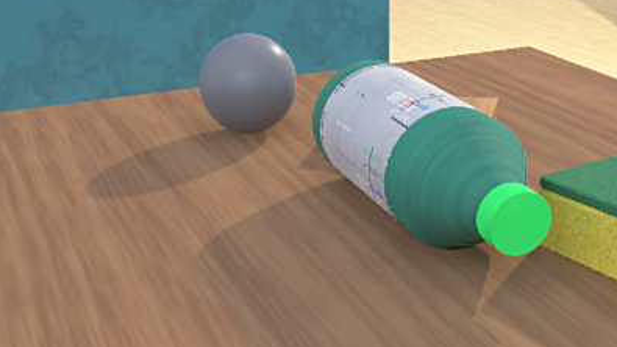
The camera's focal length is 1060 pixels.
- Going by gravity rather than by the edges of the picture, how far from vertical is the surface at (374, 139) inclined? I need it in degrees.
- approx. 26°
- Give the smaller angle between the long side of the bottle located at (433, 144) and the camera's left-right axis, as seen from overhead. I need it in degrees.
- approx. 71°
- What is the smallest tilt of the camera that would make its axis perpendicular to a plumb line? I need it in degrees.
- approx. 19°
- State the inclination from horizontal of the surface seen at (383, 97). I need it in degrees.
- approx. 29°
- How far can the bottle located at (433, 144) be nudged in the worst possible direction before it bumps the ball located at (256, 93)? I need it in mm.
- approx. 80 millimetres
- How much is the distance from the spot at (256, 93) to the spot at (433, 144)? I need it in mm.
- approx. 216 millimetres
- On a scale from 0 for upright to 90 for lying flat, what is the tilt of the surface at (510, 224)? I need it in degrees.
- approx. 0°
